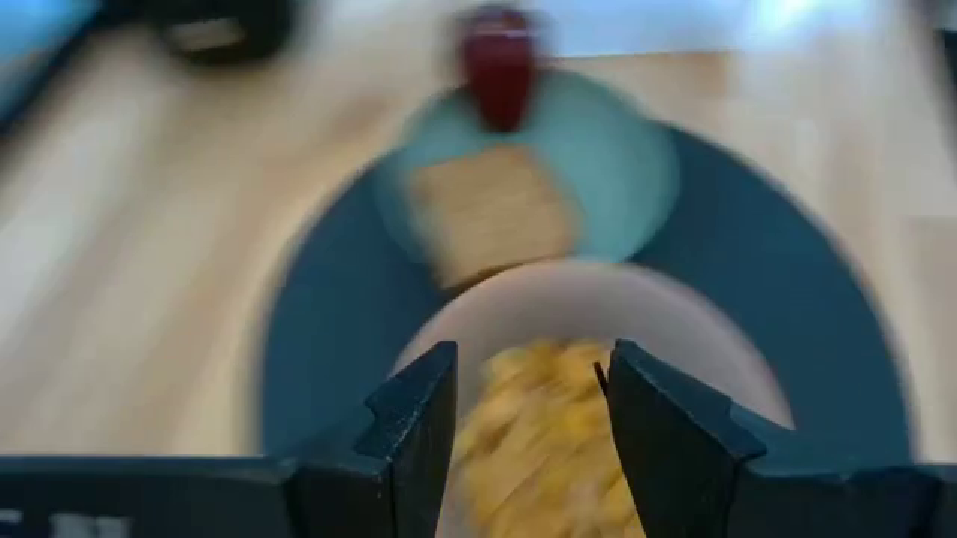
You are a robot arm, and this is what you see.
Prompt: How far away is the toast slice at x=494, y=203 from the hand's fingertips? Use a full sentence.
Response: The gap between the jaw tips and the toast slice at x=494, y=203 is about 20.7 centimetres.

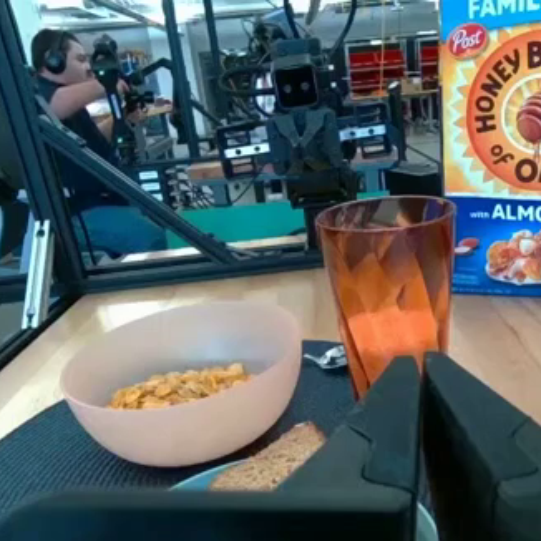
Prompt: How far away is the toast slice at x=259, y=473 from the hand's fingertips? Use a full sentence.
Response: The gap between the jaw tips and the toast slice at x=259, y=473 is about 23.2 centimetres.

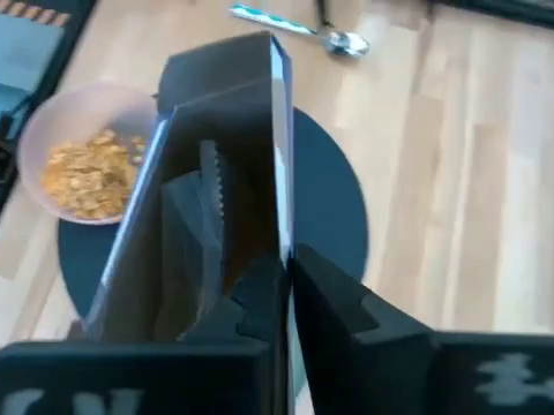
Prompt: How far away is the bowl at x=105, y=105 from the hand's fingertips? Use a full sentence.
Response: The gap between the jaw tips and the bowl at x=105, y=105 is about 42.9 centimetres.

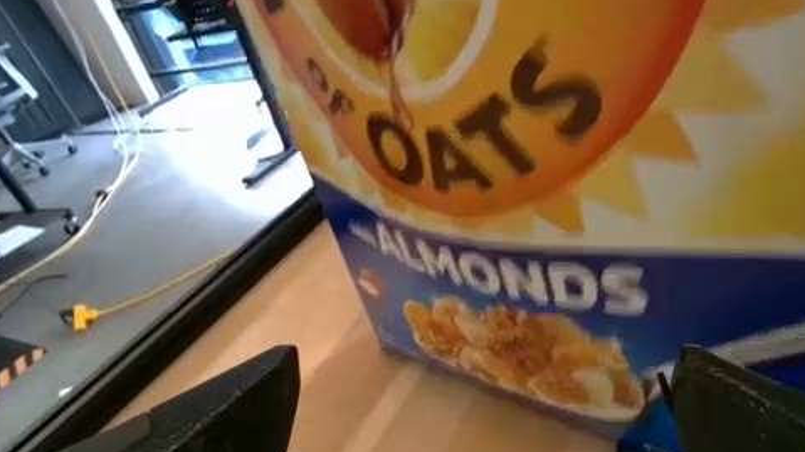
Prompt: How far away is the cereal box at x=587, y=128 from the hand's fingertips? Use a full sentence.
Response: The gap between the jaw tips and the cereal box at x=587, y=128 is about 7.1 centimetres.

